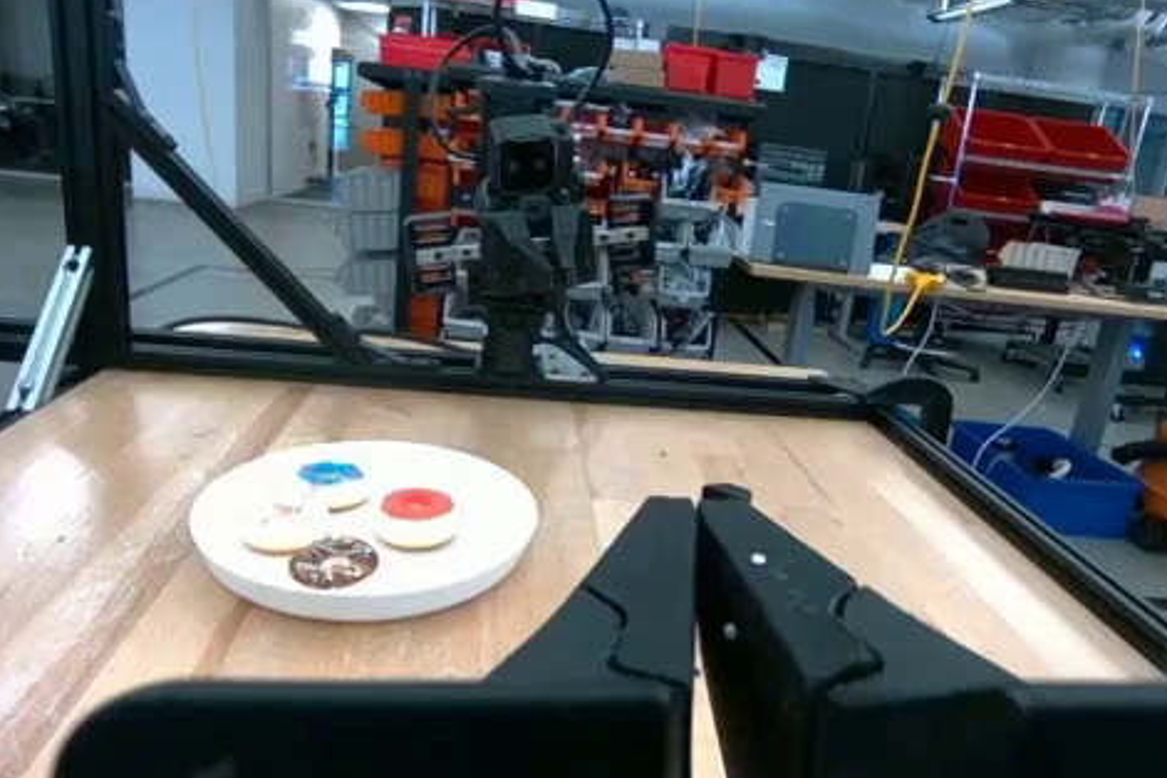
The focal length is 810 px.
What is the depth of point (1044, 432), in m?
2.655
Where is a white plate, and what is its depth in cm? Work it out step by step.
Position in the image: (424, 581)
Edges: (192, 531), (533, 531)
Size in pixels = 533 - 192 = 341 px
True size ≈ 18.5 cm
Distance = focal length × true size / size in pixels = 810 × 18.5 / 341 = 43.9 cm
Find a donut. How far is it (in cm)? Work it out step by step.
Position in the image: (330, 563)
Edges: (288, 563), (377, 563)
Size in pixels = 377 - 288 = 89 px
True size ≈ 4.4 cm
Distance = focal length × true size / size in pixels = 810 × 4.4 / 89 = 40.0 cm
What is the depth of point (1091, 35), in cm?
459.8
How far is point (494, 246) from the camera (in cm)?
56.9
